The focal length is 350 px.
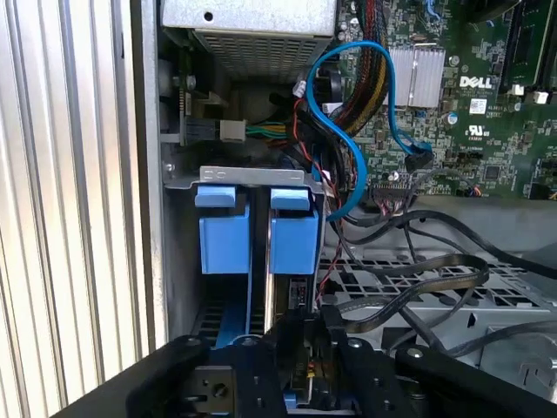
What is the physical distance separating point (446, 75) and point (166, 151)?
9.07 inches

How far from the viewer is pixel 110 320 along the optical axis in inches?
13.12

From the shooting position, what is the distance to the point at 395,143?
28.1 cm

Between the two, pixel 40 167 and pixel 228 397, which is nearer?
pixel 228 397

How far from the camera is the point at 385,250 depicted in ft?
1.033

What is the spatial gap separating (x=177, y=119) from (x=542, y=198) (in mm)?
302

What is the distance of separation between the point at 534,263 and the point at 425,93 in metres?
0.152

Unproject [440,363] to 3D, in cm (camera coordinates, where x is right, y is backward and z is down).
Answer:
(4.6, -9.7, 4.3)

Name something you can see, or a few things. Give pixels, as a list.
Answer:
- blue cable (361, 166)

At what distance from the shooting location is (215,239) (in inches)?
5.96

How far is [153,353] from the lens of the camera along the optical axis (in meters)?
0.103

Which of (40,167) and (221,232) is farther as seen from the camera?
(40,167)

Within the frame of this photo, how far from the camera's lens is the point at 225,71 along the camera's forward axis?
0.209 m

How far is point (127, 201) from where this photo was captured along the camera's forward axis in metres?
0.306

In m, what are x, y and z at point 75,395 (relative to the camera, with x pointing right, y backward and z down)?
(-0.211, -0.352, 0.189)

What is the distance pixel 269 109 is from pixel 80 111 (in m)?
0.159

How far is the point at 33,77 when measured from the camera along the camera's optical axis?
276mm

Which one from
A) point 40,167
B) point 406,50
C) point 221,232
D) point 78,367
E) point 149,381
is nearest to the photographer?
point 149,381
